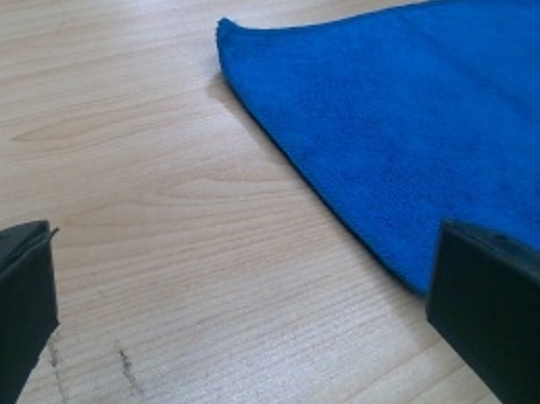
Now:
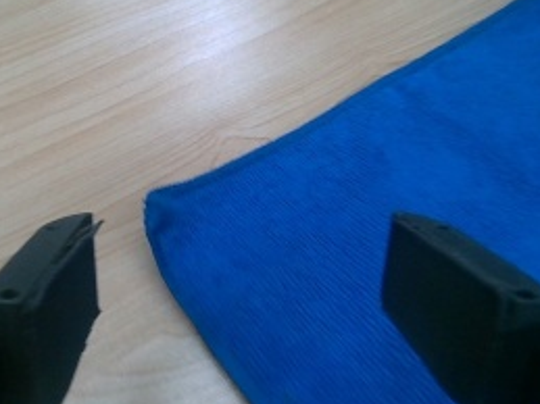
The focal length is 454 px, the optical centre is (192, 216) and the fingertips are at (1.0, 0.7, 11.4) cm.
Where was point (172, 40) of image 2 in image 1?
[231, 1]
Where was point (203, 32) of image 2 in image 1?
out of view
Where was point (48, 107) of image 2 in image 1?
[128, 28]
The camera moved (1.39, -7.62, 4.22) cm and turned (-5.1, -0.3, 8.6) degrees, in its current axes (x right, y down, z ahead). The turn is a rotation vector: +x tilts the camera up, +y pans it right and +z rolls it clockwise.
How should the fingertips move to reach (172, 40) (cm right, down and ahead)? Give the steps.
Same point in image 1: (231, 1)
Lens distortion: small
Corrected for the turn = (231, 1) rotated by (5.1, 0.3, -8.6) degrees = (198, -55)
Disparity in y = -55 − 40 = -95 px
Pixels from centre = -55 − 216 = -271 px
Depth = (focal length × move down − pixels from centre × move ahead) / disparity = (454 × (-7.62) − (-271) × 4.22) / (-95) = (-3459.48 − (-1143.62)) / (-95) = -2315.86 / (-95) = 24.4 cm
Right of the camera = (x − centre x) × depth / focal length = (172 − 192) × 24.4 / 454 = -1.1 cm
Down from the camera = (y − centre y) × depth / focal length = (40 − 216) × 24.4 / 454 = -9.5 cm
From the fingertips = (right, down, depth) − fingertips = (-1.1, -9.5, 24.4) − (1.0, 0.7, 11.4) = (-2.1, -10.2, 13.0) cm
Between the fingers? no
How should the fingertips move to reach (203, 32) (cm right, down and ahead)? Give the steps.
Same point in image 1: out of view, so can't triangulate
Depth by eye ≈ 24.7 cm
Right of the camera = (x − centre x) × depth / focal length = (203 − 192) × 24.7 / 454 = 0.6 cm
Down from the camera = (y − centre y) × depth / focal length = (32 − 216) × 24.7 / 454 = -10.0 cm
From the fingertips = (right, down, depth) − fingertips = (0.6, -10.0, 24.7) − (1.0, 0.7, 11.4) = (-0.4, -10.7, 13.3) cm
Between the fingers? no
